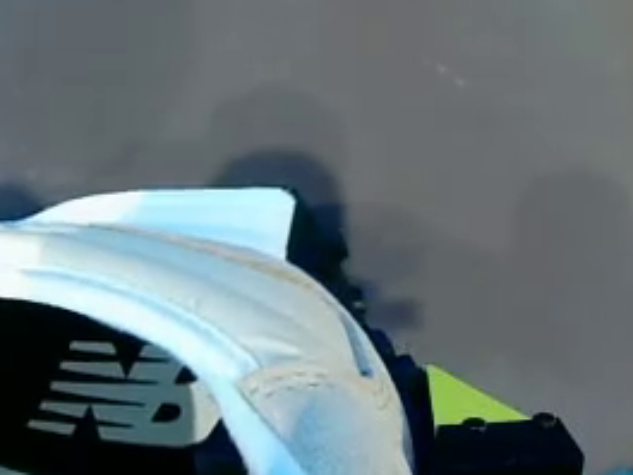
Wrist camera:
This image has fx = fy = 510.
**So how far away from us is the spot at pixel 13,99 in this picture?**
236 mm

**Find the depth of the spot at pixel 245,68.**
243 mm

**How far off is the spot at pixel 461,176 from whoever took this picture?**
258 mm

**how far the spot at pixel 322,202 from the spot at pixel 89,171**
124 mm

